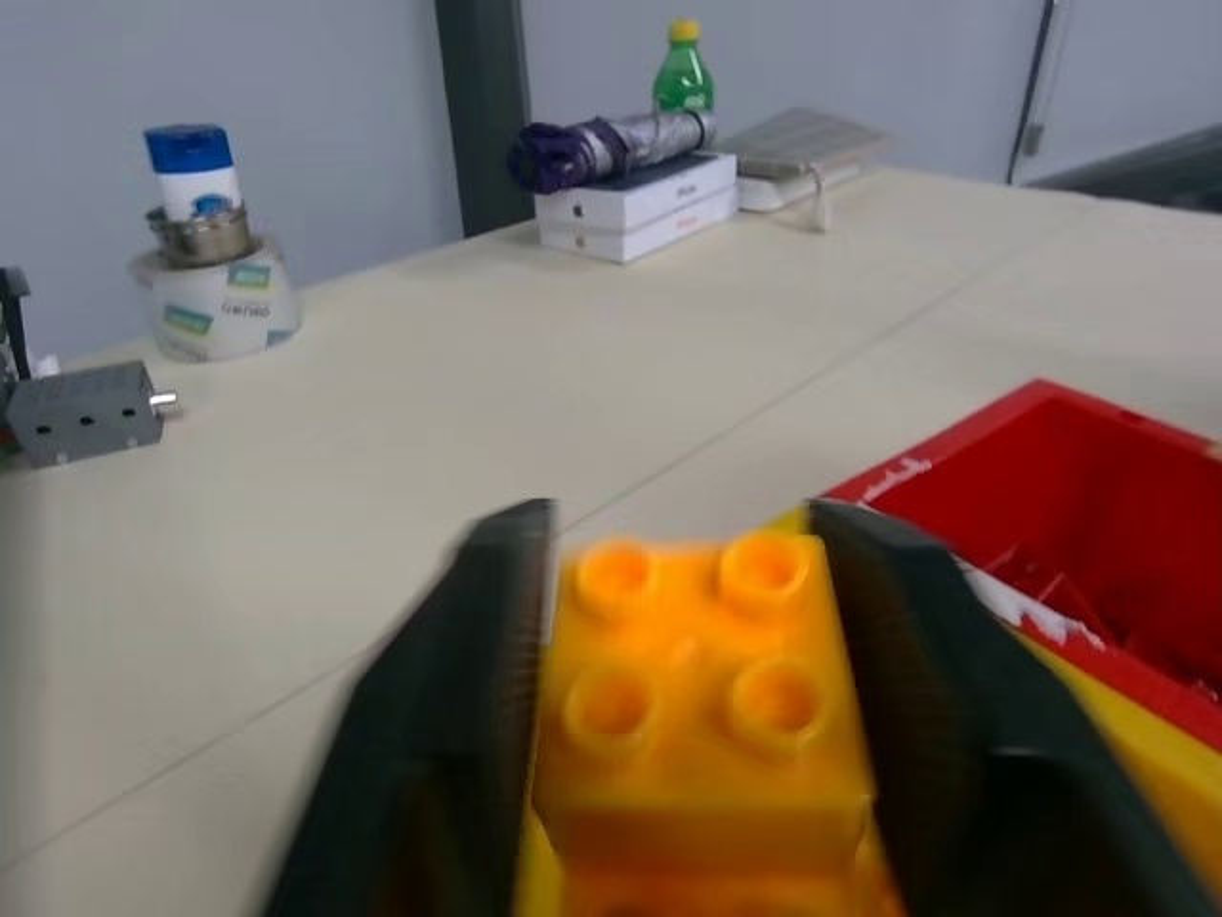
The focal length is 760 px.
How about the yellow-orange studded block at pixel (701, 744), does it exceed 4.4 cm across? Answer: No.
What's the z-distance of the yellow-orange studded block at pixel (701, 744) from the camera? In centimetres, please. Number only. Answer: 7.2
